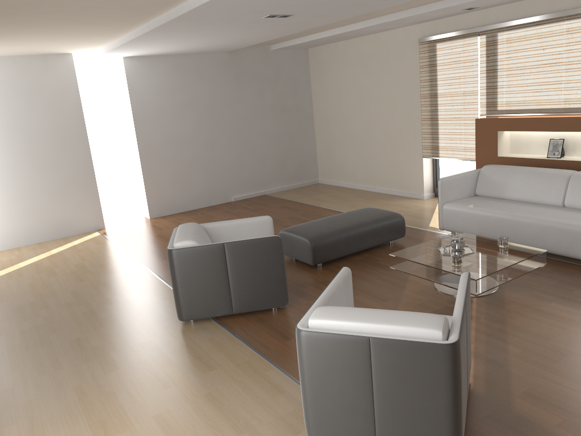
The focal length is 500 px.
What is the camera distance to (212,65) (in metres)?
8.31

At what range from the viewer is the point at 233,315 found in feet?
13.7

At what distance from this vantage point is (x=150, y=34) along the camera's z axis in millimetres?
5489

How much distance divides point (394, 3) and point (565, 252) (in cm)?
289

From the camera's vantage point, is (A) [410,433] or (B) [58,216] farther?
(B) [58,216]

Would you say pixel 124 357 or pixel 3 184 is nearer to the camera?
pixel 124 357

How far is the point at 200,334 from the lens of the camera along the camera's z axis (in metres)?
3.91

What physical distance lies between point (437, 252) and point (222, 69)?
550cm

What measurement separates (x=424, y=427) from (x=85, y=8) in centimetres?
404

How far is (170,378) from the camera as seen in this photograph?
10.9 feet

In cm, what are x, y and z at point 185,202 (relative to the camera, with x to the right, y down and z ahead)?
(-176, -25, 842)

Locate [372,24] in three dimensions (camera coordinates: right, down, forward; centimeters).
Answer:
(109, -257, 667)

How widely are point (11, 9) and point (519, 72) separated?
528cm

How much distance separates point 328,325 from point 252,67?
7.12 metres

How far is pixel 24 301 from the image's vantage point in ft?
16.4

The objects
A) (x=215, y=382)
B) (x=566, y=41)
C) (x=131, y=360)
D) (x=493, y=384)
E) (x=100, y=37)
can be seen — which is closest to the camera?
(x=493, y=384)

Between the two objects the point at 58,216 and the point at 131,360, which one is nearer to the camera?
the point at 131,360

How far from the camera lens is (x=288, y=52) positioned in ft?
29.7

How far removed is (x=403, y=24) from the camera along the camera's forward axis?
694 cm

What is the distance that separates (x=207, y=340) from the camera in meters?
3.79

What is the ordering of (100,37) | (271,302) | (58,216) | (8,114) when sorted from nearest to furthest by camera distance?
(271,302) < (100,37) < (8,114) < (58,216)

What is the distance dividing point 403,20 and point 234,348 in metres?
4.83

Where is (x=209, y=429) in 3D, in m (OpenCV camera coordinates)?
(-0.45, 1.16, 2.76)
